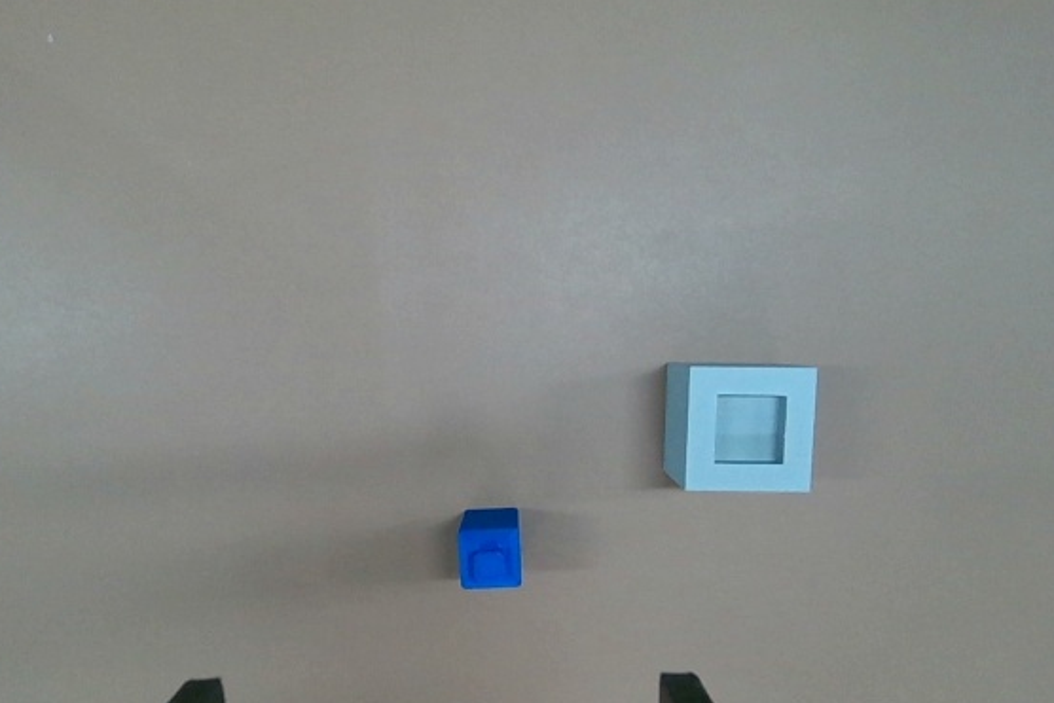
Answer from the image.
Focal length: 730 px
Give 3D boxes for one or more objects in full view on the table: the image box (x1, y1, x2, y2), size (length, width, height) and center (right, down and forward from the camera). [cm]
- light blue square block: [663, 364, 817, 493], [9.7, 8.9, 7.9], [15.7, 5.5, 56.6] cm
- blue cube: [459, 508, 523, 589], [4.6, 4.6, 7.9], [-2.7, 15.1, 56.7] cm

